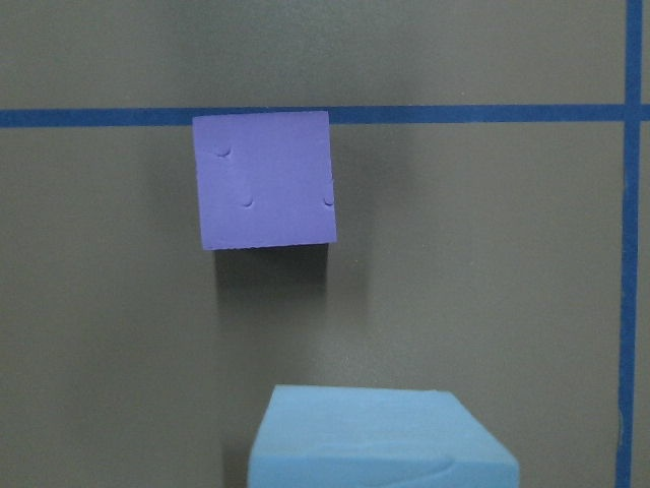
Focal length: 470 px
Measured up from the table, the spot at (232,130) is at 2.3 inches.
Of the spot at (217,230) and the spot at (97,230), the spot at (217,230) is higher.
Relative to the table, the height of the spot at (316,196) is 2.4 inches.
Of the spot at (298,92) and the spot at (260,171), the spot at (298,92) is lower.
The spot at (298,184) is 2.4 inches above the table.
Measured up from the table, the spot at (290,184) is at 2.4 inches.
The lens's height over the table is 10.8 inches.
